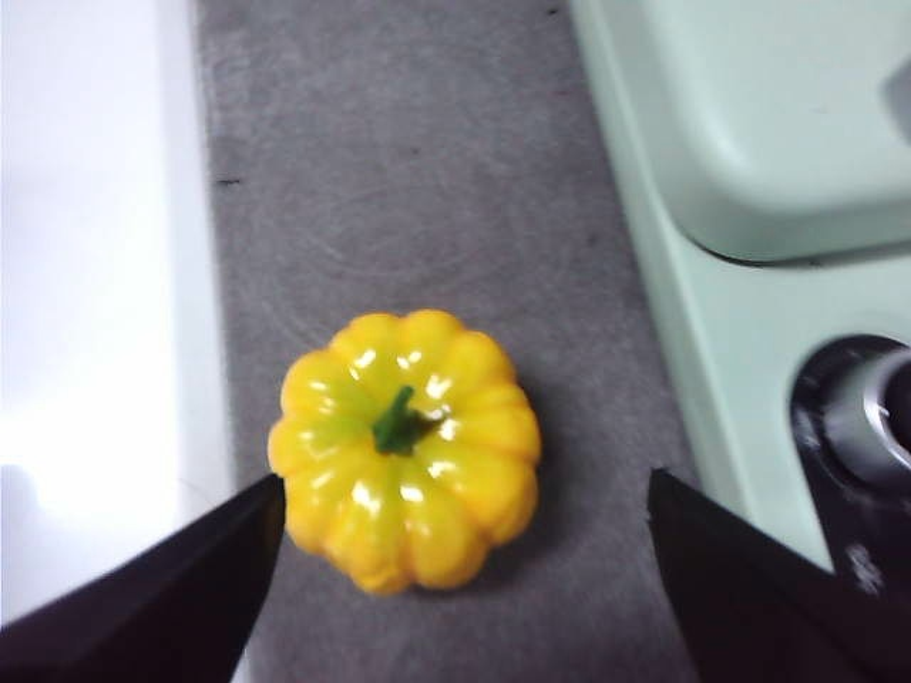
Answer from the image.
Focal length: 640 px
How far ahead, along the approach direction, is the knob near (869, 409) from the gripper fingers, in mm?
Close to 35 millimeters.
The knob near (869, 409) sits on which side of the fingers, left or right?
Right, judging by the image.
